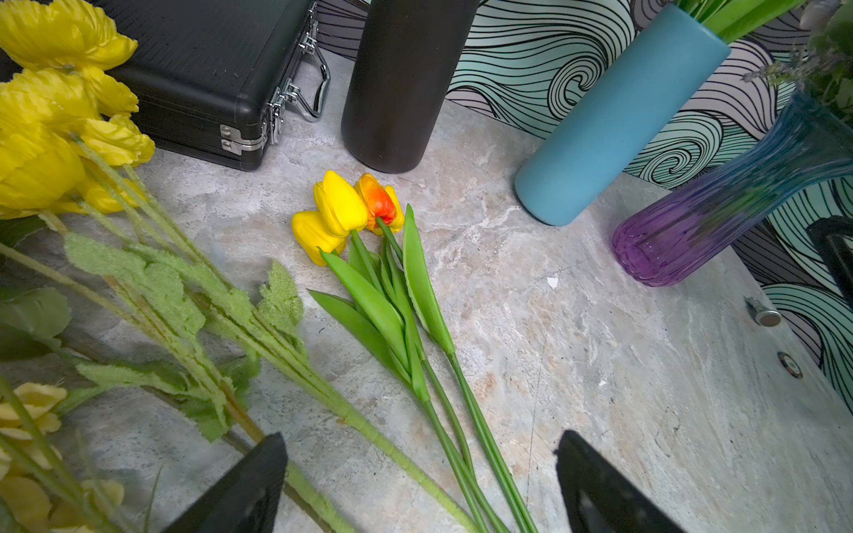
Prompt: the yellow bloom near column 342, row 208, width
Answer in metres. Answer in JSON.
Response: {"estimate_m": 0.031}

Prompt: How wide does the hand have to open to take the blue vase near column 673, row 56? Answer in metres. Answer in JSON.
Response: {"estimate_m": 0.083}

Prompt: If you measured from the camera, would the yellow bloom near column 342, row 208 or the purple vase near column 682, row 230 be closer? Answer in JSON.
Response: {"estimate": "yellow bloom"}

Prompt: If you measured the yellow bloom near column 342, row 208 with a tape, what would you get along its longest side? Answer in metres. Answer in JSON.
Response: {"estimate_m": 0.045}

